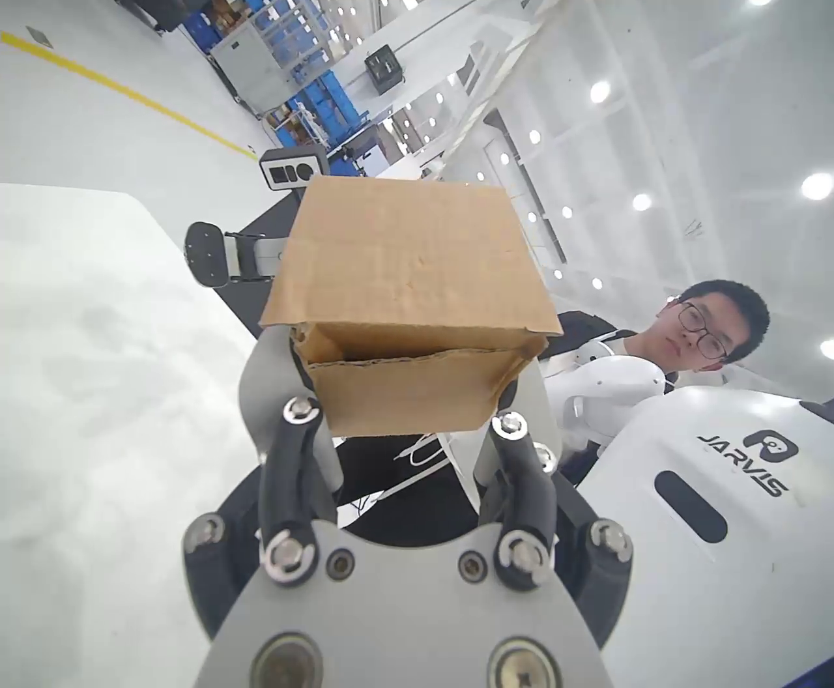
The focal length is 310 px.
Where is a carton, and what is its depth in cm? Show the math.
Location: (403, 260)
Edge pixels: (267, 303), (557, 316)
Size in the image = √((557 − 267)² + (316 − 303)²) = 290 px
Actual size ≈ 8.8 cm
Depth = focal length × actual size ÷ size in the image = 310 × 8.8 ÷ 290 = 9.4 cm
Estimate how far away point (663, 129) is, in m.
4.128
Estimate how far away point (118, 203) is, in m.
0.503
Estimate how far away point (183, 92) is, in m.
2.723
